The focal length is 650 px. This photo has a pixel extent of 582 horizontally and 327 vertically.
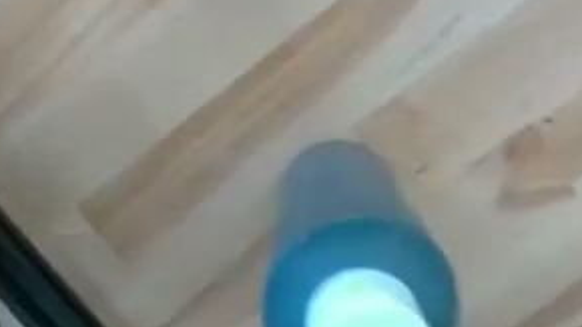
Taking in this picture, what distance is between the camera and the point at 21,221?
29.6 centimetres

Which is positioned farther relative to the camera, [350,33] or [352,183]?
[350,33]

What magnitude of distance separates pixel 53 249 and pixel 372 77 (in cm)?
16.5

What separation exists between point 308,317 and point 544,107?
18.2cm

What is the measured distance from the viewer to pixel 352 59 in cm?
28.2

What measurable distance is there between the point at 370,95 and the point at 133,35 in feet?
0.339

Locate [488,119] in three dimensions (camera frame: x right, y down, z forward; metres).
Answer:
(0.084, -0.018, 0.285)

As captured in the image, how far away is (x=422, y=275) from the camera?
151mm

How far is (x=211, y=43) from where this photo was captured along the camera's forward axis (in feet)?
0.923

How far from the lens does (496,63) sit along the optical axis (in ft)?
0.922

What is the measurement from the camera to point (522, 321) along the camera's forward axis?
0.301m

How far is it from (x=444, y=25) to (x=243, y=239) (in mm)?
126

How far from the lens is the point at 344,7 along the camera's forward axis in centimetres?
27.8

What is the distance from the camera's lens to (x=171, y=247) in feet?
0.976

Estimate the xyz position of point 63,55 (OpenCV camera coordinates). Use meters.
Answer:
(-0.098, -0.046, 0.283)

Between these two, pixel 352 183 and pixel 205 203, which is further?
pixel 205 203
